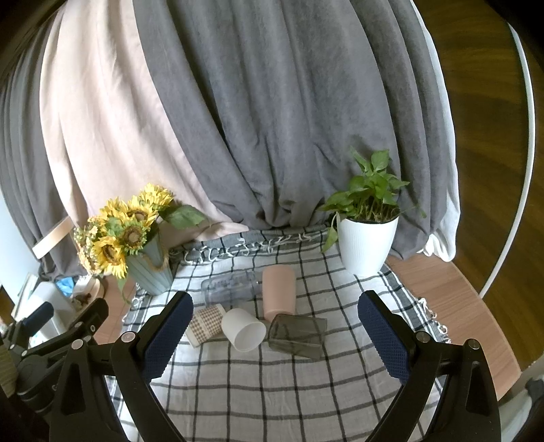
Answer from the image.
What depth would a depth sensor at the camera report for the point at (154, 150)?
459 millimeters
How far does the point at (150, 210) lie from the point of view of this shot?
403 millimeters
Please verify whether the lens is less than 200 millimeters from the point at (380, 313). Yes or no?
yes
